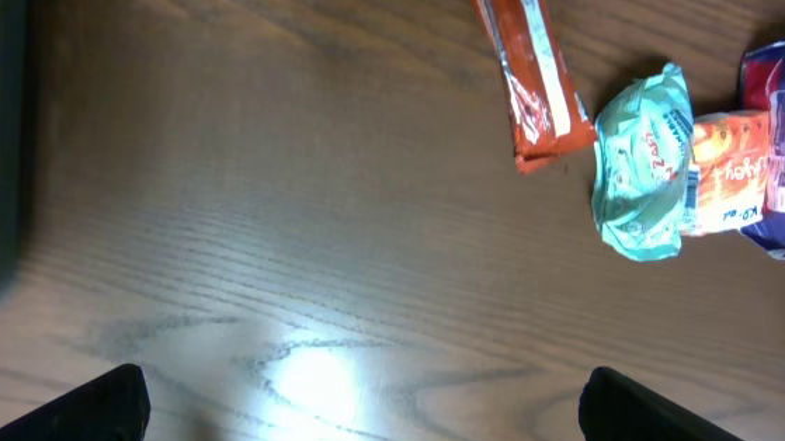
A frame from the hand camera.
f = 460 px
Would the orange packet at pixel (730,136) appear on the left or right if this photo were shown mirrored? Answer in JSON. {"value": "left"}
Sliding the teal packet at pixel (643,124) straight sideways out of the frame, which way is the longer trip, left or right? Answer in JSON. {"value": "left"}
